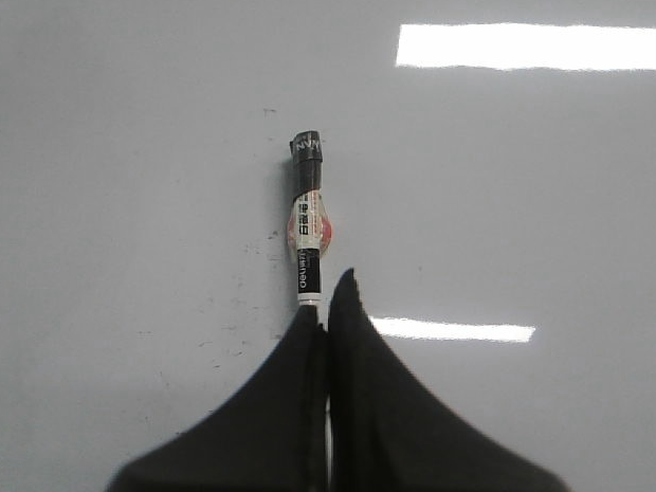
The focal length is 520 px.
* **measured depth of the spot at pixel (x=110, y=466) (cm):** 32.5
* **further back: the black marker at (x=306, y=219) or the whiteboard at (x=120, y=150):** whiteboard
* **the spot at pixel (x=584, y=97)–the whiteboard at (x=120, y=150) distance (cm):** 33.4
